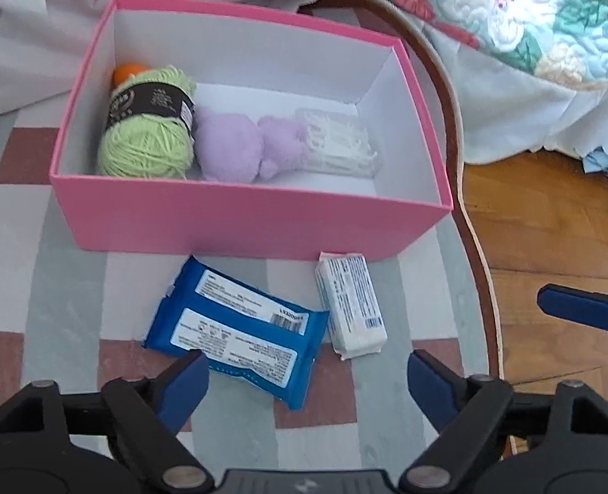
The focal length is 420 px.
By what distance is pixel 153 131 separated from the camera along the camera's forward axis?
0.286m

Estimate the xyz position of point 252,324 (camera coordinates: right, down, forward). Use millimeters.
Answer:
(-38, 58, 305)

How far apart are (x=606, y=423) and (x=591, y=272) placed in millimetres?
585

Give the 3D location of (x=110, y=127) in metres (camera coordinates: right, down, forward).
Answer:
(-0.151, -0.094, 0.291)

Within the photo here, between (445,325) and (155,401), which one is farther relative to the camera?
(445,325)

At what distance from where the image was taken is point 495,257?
1.493 ft

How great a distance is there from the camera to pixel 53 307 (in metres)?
0.279

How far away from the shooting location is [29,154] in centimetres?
32.6

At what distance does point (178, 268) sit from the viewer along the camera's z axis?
327mm

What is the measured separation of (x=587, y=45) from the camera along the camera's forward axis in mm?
334

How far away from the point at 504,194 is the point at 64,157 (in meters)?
0.509

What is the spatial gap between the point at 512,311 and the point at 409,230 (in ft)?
0.671

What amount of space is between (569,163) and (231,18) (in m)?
0.616

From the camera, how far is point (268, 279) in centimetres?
34.9

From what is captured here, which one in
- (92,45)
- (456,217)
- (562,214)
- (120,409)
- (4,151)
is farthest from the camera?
(562,214)

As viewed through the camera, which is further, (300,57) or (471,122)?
(471,122)

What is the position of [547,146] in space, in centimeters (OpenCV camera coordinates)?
(39.1, -16.5, 57.0)

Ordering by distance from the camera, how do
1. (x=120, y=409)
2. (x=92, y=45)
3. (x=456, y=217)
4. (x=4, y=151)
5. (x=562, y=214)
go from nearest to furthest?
1. (x=120, y=409)
2. (x=92, y=45)
3. (x=4, y=151)
4. (x=456, y=217)
5. (x=562, y=214)

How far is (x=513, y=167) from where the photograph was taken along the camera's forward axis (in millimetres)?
550

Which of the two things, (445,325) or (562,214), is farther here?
(562,214)

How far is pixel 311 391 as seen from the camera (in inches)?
12.44

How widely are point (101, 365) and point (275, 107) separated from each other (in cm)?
30.8

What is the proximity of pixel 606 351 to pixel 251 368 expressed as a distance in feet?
1.643
